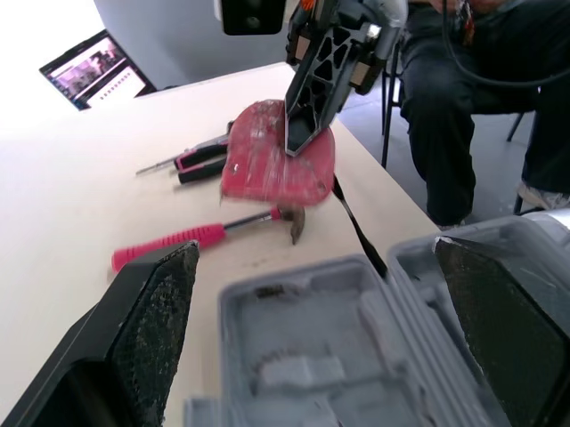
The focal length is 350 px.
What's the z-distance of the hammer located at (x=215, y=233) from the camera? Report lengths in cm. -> 30.6 centimeters
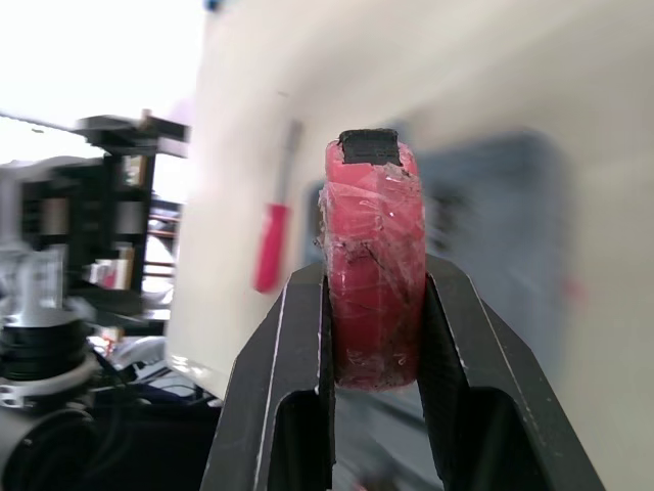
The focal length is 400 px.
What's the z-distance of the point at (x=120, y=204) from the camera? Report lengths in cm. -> 23.4 centimeters
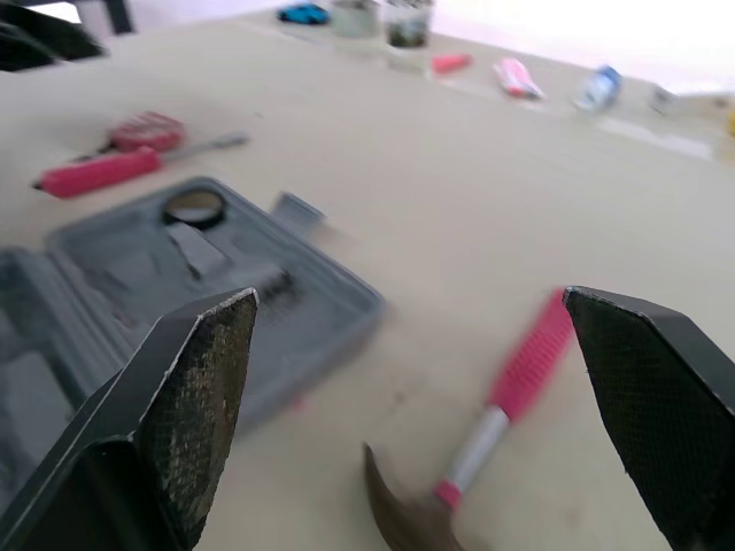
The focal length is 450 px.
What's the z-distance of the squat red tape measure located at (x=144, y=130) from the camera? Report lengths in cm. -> 40.1 centimeters
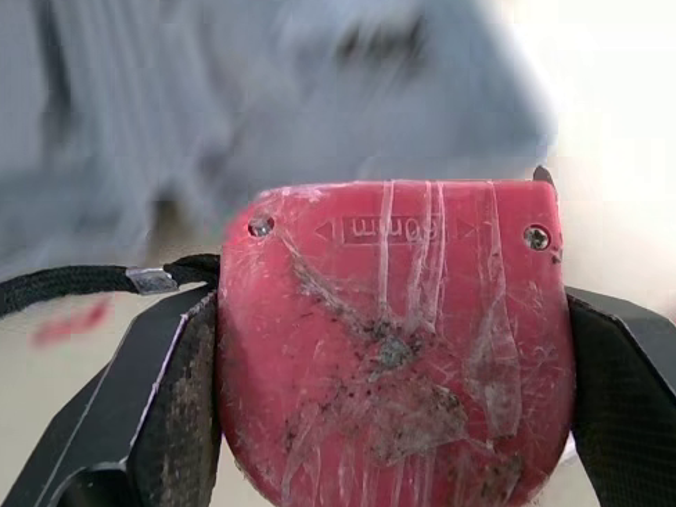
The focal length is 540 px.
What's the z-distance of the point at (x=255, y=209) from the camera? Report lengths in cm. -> 9.2 centimeters
